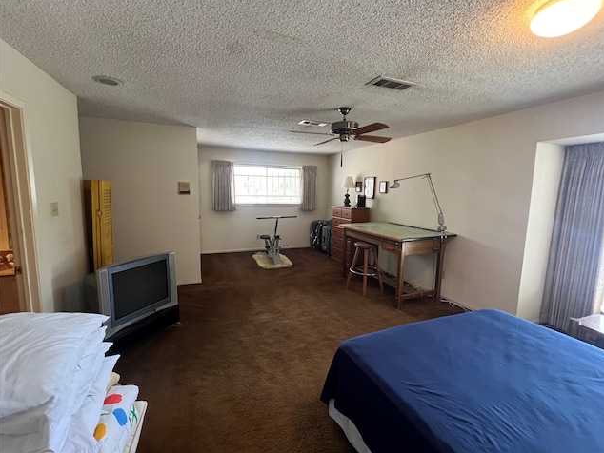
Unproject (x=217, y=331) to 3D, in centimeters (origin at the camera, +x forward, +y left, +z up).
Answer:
(281, 86, -107)

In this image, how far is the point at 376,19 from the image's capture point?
138 centimetres

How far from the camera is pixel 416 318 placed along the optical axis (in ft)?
10.6

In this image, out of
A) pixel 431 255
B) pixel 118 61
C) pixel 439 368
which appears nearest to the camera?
pixel 439 368

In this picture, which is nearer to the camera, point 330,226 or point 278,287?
point 278,287

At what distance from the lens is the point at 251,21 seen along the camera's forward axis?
4.68 feet

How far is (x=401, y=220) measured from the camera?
4574mm

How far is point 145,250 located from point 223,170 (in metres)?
2.62

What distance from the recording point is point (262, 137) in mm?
4604

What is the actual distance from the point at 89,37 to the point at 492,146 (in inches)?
148

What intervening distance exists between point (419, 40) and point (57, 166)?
2870 mm

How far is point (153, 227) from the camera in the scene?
3.87m

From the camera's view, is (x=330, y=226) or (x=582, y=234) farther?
(x=330, y=226)

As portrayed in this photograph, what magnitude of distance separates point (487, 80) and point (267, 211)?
5.02 m

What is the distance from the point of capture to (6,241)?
6.56 ft

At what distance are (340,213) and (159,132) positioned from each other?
3419mm

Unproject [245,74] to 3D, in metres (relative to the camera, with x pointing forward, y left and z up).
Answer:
(2.10, 0.43, 1.16)

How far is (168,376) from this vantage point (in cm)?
215

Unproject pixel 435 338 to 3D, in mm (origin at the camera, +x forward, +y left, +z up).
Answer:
(1667, -809, -676)

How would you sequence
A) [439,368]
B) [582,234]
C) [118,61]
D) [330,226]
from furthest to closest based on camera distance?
[330,226], [582,234], [118,61], [439,368]

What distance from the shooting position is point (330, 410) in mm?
1707

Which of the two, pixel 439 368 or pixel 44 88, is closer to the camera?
pixel 439 368

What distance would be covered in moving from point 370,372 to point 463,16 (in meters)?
1.81
